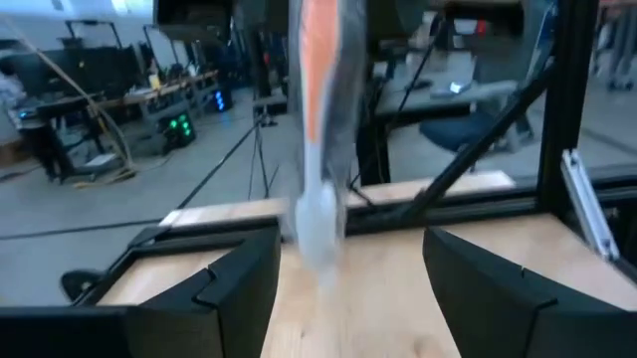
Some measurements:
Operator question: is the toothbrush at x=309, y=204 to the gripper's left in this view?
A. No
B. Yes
B. Yes
